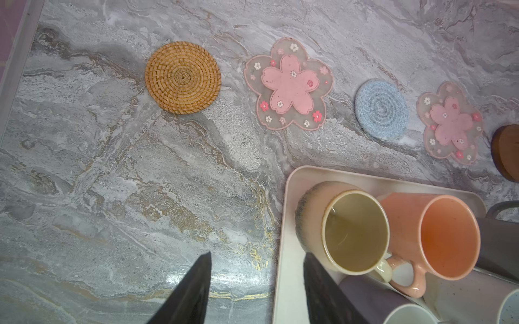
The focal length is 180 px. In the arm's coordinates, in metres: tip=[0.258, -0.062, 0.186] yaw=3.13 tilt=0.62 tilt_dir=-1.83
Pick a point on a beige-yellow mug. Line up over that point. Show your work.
Beige-yellow mug: at (353, 233)
Spot straight below the gripper: (234, 212)
Offset right in the image ≈ 0.156 m
Offset up in the image ≈ -0.022 m
Image right, in the arm's axes = (cos(yaw), sin(yaw)) = (cos(3.13), sin(3.13)) = (-1.000, 0.012)
Image up, in the arm's axes = (-sin(yaw), cos(yaw)) = (-0.012, -1.000)
Move = offset right × image right + offset up × image up = 0.156 × (-1.000, 0.012) + (-0.022) × (-0.012, -1.000) = (-0.156, 0.024) m
New position = tip + move = (0.258, -0.062) + (-0.156, 0.024) = (0.102, -0.038) m
Distance to move = √((-0.156)² + 0.024²) = 0.158 m
Lined up to begin with (within 0.02 m)? 0.158 ≥ 0.02, so no
